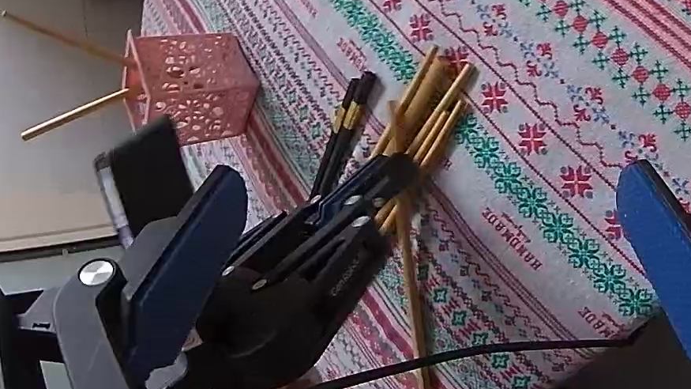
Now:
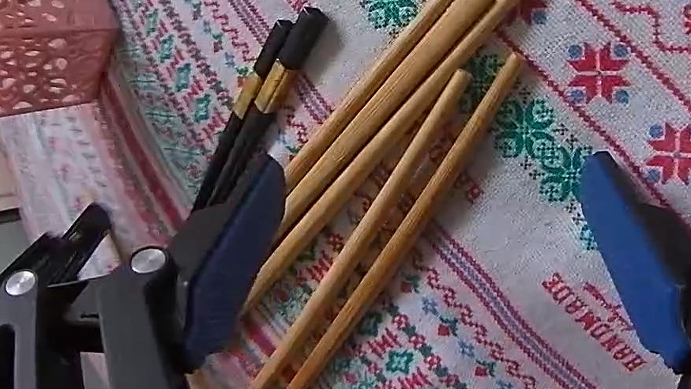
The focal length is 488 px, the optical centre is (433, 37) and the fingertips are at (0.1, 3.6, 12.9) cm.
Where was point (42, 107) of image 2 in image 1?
[206, 139]
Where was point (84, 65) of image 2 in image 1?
[236, 110]
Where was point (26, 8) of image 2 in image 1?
[193, 75]
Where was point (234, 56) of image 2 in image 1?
[332, 99]
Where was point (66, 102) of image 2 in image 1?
[223, 135]
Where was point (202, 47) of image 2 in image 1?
[314, 94]
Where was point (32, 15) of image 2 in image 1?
[198, 79]
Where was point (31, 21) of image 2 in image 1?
[198, 84]
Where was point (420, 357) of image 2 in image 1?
[432, 267]
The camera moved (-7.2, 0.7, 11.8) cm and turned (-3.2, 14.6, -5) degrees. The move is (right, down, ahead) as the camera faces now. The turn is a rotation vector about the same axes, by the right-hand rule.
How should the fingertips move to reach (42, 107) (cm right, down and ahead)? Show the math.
Same point in image 1: (206, 139)
Lens distortion: too large to triangulate
Estimated depth ~ 20.5 cm
Right of the camera ~ -21.9 cm
Down from the camera ~ 3.9 cm
From the fingertips = (right, down, depth) - fingertips = (-21.9, 3.9, 20.5) - (0.1, 3.6, 12.9) = (-22.0, 0.3, 7.6) cm
Between the fingers? no
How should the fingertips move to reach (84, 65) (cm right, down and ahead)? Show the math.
Same point in image 1: (236, 110)
Lens distortion: too large to triangulate
Estimated depth ~ 21.3 cm
Right of the camera ~ -18.8 cm
Down from the camera ~ 1.5 cm
From the fingertips = (right, down, depth) - fingertips = (-18.8, 1.5, 21.3) - (0.1, 3.6, 12.9) = (-18.9, -2.1, 8.4) cm
Between the fingers? no
